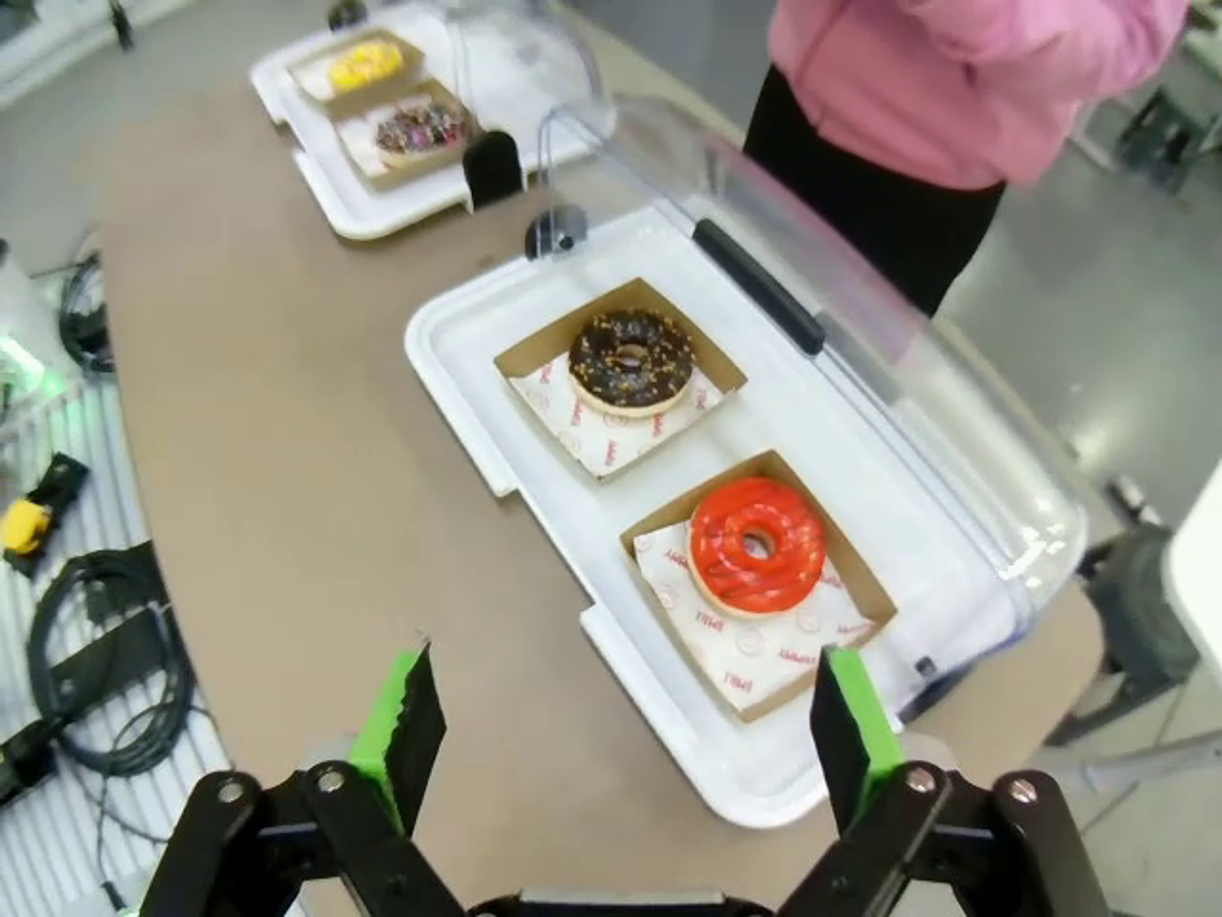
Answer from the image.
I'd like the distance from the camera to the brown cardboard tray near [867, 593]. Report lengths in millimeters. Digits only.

435

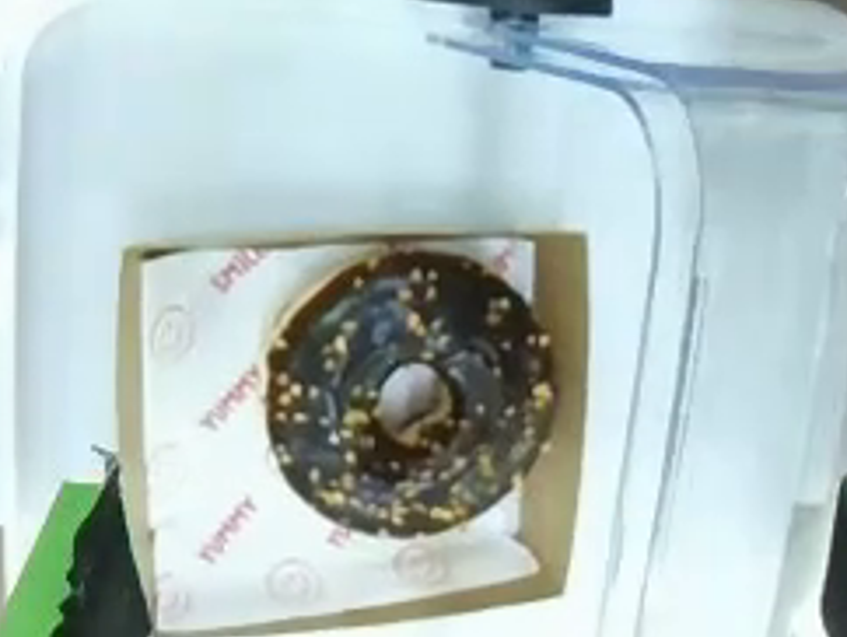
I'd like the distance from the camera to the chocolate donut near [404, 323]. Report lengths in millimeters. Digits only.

378

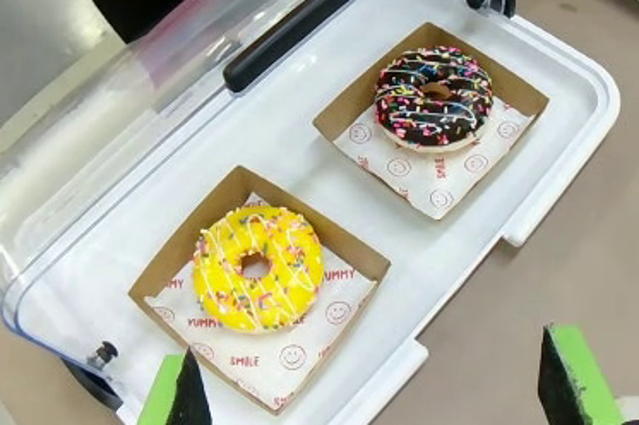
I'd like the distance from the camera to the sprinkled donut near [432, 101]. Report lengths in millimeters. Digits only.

471

